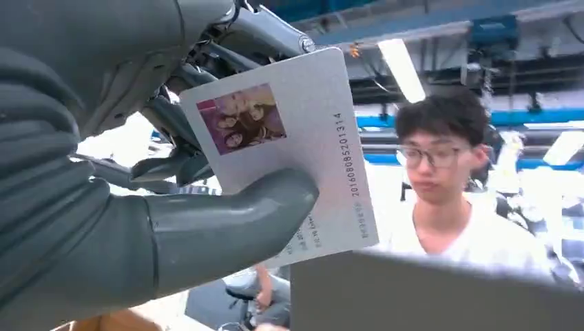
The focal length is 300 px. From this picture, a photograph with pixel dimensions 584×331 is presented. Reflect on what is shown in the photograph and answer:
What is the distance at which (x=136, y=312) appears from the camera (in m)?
0.290

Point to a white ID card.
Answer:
(302, 151)
